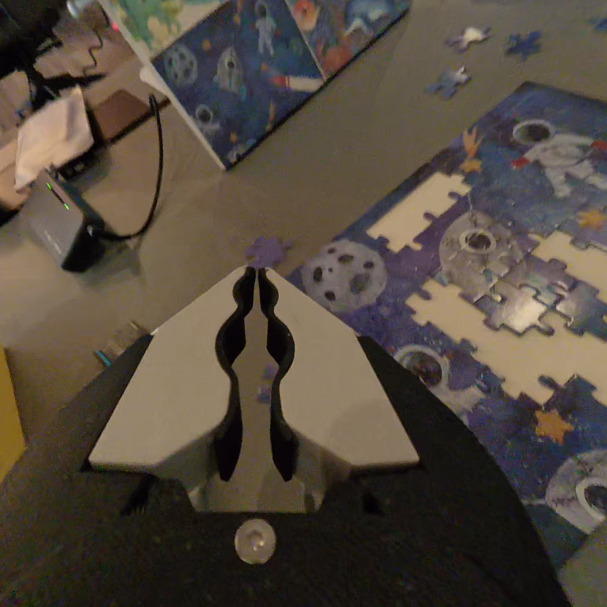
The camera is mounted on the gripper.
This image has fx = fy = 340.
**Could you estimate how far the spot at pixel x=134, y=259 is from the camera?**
around 306 mm

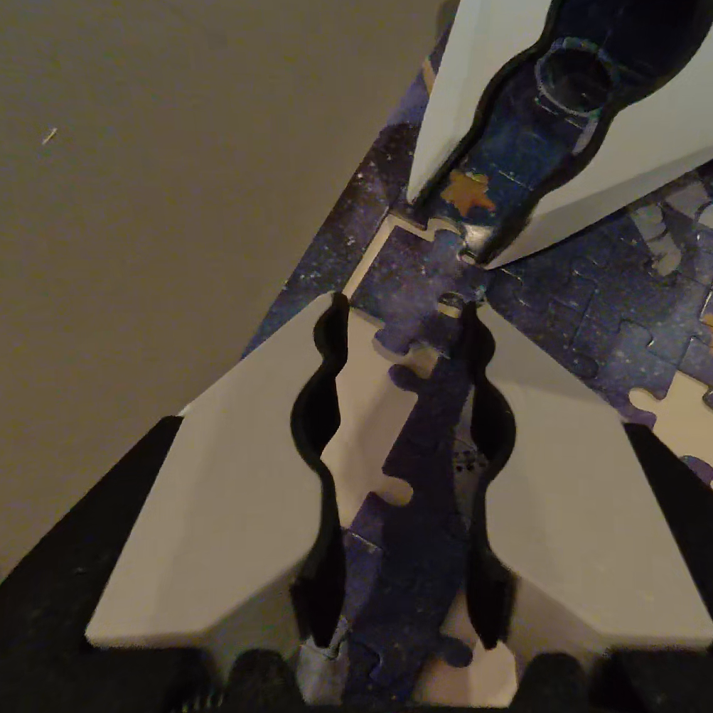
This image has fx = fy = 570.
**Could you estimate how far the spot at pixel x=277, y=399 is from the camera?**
around 101 mm

